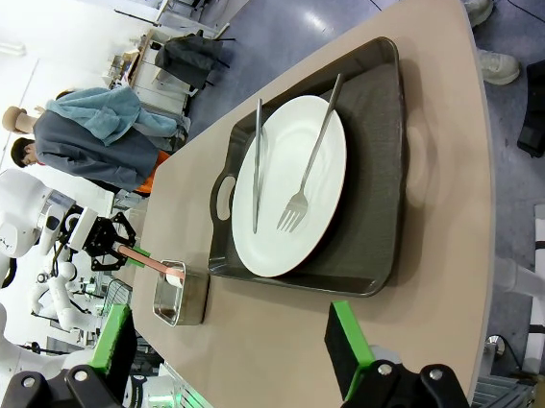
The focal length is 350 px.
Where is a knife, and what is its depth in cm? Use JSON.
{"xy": [260, 104], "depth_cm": 54.9}
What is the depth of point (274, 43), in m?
2.56
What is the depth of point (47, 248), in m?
0.58
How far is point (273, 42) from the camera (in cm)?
258.3
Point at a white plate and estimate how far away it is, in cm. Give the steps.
Location: (270, 252)
Endpoints: (259, 275), (318, 97)
Size in pixels = √((318 − 259)² + (275 − 97)²) = 188 px
Actual size ≈ 25.3 cm
Depth = focal length × actual size ÷ size in pixels = 350 × 25.3 ÷ 188 = 47.1 cm
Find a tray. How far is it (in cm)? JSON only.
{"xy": [351, 260], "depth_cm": 35.9}
